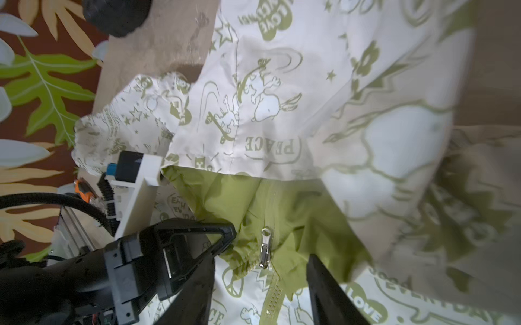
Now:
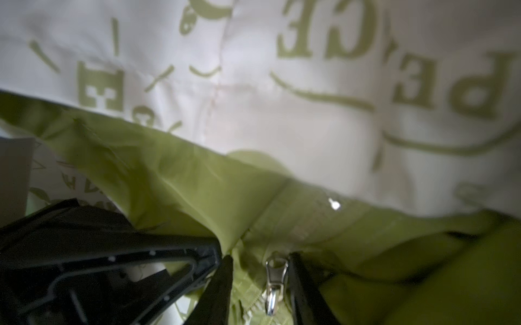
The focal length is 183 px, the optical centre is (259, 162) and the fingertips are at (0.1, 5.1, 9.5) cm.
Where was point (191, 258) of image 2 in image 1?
[221, 233]
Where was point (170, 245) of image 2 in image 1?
[211, 225]
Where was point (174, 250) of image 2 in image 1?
[213, 228]
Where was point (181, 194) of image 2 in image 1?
[215, 203]
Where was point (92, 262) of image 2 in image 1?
[182, 230]
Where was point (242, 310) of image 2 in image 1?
[248, 265]
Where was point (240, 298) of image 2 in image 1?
[248, 259]
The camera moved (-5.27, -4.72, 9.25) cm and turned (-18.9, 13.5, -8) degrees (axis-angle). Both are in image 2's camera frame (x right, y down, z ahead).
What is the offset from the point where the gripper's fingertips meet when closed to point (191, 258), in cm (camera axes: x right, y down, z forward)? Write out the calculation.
Match in image 1: (221, 233)
Lens distortion: small
Corrected for the turn = (221, 233) rotated by (18.9, -13.5, 8) degrees = (171, 163)
Shift in y = 163 - 258 = -95 px
Pixels from centre = 163 - 162 = 1 px
Depth = (focal length * move down - pixels from centre * move ahead) / shift = (183 * (-4.72) - 1 * 9.25) / (-95) = (-863.76 - 9.25) / (-95) = -873.01 / (-95) = 9.2 cm
Right of the camera ~ -3.4 cm
Down from the camera ~ 4.5 cm
Offset = (right, down, depth) - fingertips = (-3.4, 4.5, 9.2) - (0.1, 5.1, 9.5) = (-3.5, -0.6, -0.3) cm
Is that point where the fingertips would close? maybe
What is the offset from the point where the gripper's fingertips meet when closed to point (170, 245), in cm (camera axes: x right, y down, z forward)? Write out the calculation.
Match in image 1: (211, 225)
Lens distortion: small
Corrected for the turn = (211, 225) rotated by (18.9, -13.5, 8) degrees = (160, 155)
Shift in y = 155 - 245 = -90 px
Pixels from centre = 155 - 162 = -7 px
Depth = (focal length * move down - pixels from centre * move ahead) / shift = (183 * (-4.72) - (-7) * 9.25) / (-90) = (-863.76 - (-64.75)) / (-90) = -799.01 / (-90) = 8.9 cm
Right of the camera ~ -4.3 cm
Down from the camera ~ 3.8 cm
Offset = (right, down, depth) - fingertips = (-4.3, 3.8, 8.9) - (0.1, 5.1, 9.5) = (-4.4, -1.3, -0.6) cm
Is that point where the fingertips would close? maybe
